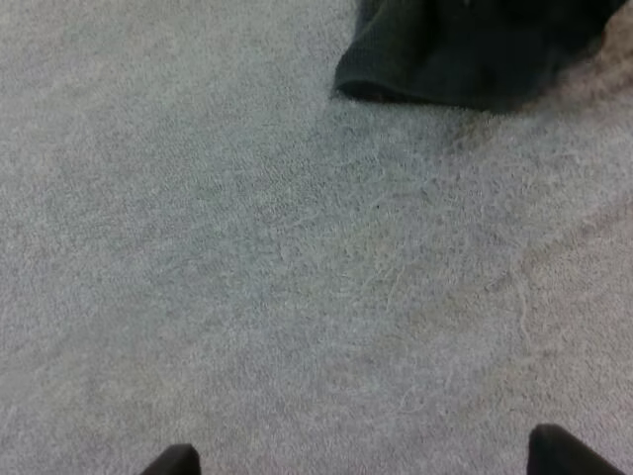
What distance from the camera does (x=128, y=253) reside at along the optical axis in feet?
1.128

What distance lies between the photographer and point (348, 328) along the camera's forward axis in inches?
13.20

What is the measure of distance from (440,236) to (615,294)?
0.342 feet

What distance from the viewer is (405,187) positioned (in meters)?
0.365

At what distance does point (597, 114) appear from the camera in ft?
1.272

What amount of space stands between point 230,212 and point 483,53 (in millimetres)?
189

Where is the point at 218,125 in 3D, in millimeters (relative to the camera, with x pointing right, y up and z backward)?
(-69, 75, -374)

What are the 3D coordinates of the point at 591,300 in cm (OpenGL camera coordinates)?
(15.0, -3.0, -34.6)

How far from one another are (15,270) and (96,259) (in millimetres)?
44

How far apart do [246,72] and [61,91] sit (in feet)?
0.375

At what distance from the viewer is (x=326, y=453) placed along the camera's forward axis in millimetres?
313

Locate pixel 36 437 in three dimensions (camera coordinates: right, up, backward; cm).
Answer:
(-14.9, -9.7, -30.9)

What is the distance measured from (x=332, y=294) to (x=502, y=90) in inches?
6.85

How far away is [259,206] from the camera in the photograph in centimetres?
35.7

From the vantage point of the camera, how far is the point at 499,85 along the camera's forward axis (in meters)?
0.388

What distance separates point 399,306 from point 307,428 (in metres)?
0.084

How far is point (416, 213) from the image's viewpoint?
360 millimetres

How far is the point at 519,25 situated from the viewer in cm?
38.9
